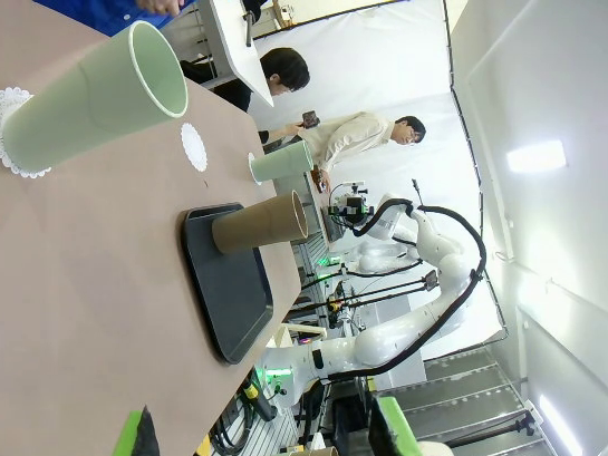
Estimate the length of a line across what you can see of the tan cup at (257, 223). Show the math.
Physical size ≈ 6.9 cm
Edges: (253, 205), (263, 244)
Size in the image = √((263 − 253)² + (244 − 205)²) = 40 px
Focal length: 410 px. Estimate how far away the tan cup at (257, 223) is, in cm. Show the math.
Depth = focal length × physical size / size in the image = 410 × 6.9 / 40 = 70.7 cm
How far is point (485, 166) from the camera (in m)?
3.43
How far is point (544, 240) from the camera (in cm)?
280.4
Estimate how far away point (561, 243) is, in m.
2.54
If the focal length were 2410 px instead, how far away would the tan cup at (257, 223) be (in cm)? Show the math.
Depth = focal length × physical size / size in the image = 2410 × 6.9 / 40 = 415.7 cm
